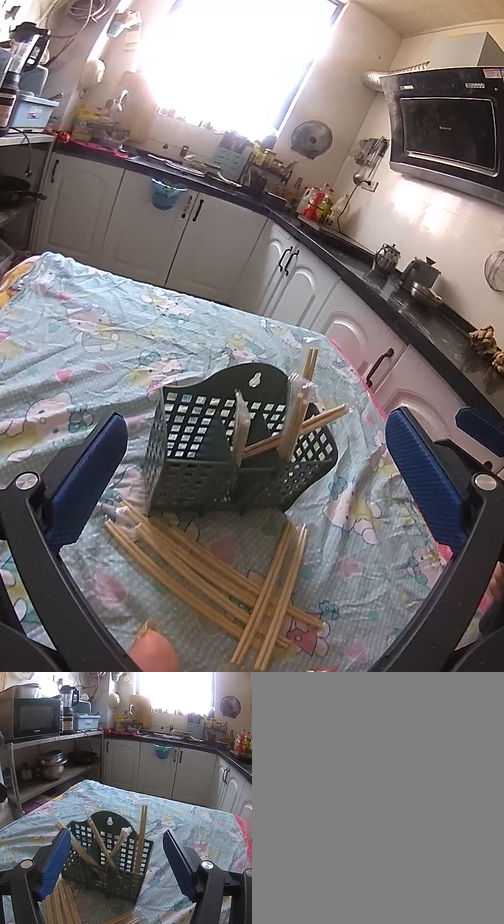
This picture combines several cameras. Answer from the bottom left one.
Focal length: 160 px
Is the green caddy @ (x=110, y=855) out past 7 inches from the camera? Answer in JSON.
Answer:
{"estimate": true}
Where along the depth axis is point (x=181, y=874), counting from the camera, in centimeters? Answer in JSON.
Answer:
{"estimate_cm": 8.6}
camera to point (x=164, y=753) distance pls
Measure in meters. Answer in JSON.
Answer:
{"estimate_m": 1.567}
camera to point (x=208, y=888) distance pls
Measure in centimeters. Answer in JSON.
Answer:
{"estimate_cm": 6.3}
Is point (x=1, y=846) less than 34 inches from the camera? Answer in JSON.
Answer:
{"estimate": true}
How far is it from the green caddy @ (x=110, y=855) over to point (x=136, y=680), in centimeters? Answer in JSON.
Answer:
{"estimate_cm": 243.5}
